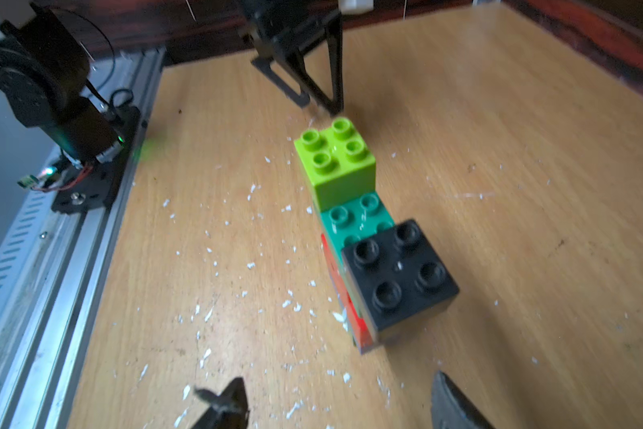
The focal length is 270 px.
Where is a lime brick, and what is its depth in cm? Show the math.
Position in the image: (337, 157)
Opposite edges: (324, 129), (351, 199)
Size in the image = √((351 − 324)² + (199 − 129)²) = 75 px
True size ≈ 3.5 cm
Depth = focal length × true size / size in the image = 270 × 3.5 / 75 = 12.6 cm
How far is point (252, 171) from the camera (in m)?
0.358
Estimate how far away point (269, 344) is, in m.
0.236
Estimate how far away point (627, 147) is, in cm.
31.7
